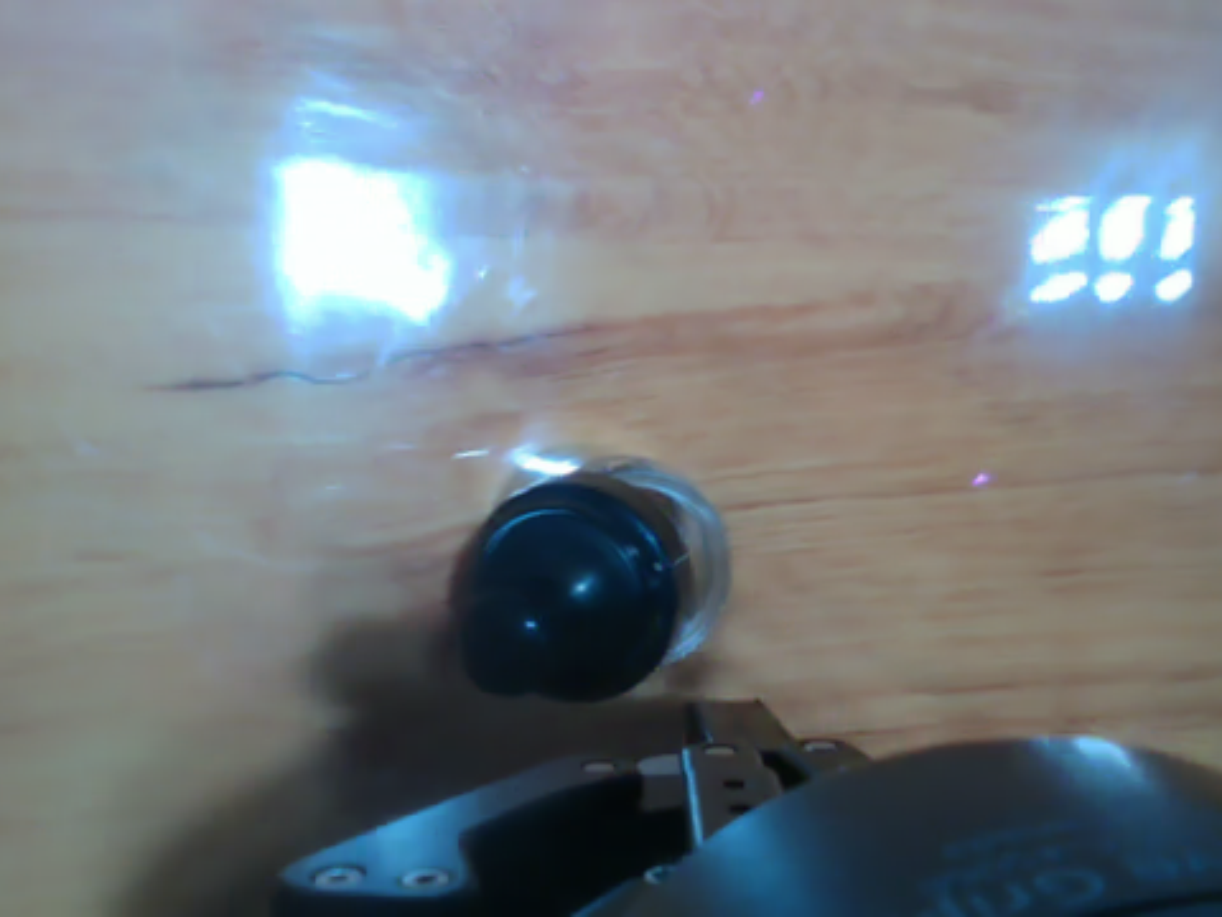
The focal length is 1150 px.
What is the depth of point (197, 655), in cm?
41.9
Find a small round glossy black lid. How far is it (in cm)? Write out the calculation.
Position in the image: (574, 584)
Edge pixels: (570, 477), (570, 699)
Span in the image = 699 - 477 = 222 px
True span ~ 6.1 cm
Depth = focal length * true span / span in the image = 1150 * 6.1 / 222 = 31.6 cm
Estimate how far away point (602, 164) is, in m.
0.432
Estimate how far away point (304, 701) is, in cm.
42.6
